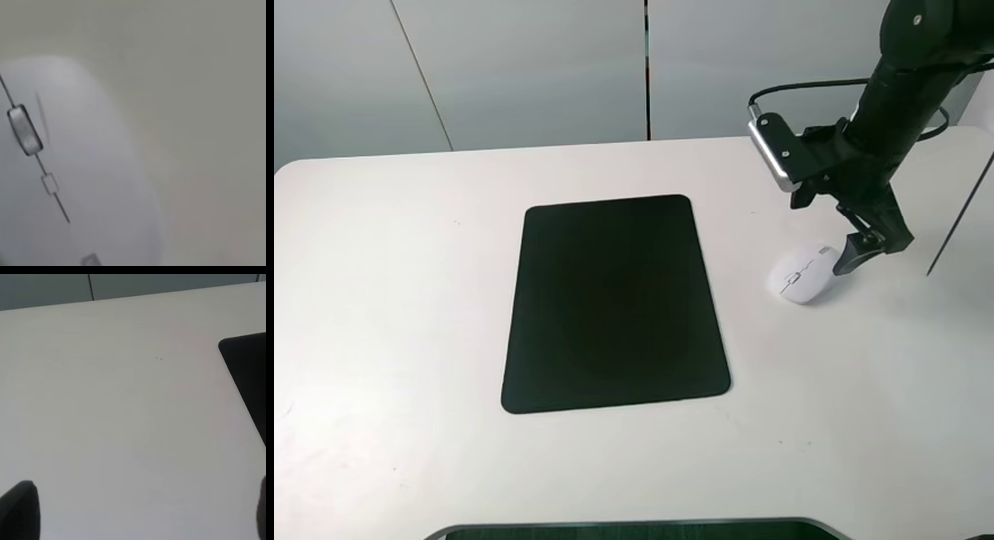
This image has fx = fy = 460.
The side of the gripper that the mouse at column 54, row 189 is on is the left.
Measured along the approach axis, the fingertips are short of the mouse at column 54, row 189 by 1.2 inches.
